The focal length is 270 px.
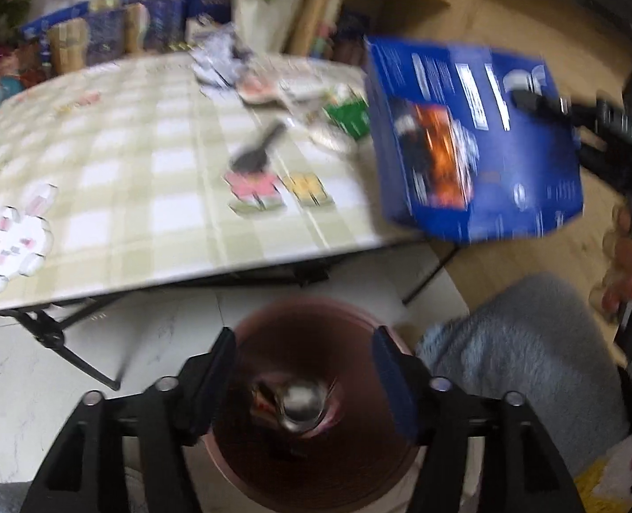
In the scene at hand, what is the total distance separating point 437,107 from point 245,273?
0.519ft

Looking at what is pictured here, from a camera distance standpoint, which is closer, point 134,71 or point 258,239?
point 258,239

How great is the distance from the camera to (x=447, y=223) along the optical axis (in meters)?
0.15

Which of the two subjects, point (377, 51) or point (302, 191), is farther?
point (302, 191)

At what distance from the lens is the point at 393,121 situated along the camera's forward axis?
0.14 meters

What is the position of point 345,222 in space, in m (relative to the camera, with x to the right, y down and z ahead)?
(0.022, -0.025, 0.197)

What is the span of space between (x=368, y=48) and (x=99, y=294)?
21.4 cm

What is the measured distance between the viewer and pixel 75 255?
0.390ft

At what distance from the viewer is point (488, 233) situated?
14.6 cm

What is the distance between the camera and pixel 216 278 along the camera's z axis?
148mm

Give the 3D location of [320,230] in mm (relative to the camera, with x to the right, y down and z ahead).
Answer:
(3, -18, 185)

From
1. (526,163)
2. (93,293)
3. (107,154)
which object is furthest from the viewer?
(107,154)

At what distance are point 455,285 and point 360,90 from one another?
2.492 feet

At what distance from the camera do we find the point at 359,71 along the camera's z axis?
586 mm

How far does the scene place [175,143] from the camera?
205 millimetres

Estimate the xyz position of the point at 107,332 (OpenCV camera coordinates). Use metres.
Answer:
(-0.499, 0.184, 0.497)

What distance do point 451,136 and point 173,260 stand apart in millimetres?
184

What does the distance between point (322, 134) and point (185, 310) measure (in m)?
0.54

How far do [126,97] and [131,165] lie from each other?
0.584 feet

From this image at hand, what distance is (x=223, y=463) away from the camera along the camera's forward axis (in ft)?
0.62

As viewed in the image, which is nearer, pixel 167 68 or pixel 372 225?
pixel 372 225

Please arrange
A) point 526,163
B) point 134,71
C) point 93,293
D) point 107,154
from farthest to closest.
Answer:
point 134,71
point 107,154
point 526,163
point 93,293

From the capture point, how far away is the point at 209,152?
0.21m
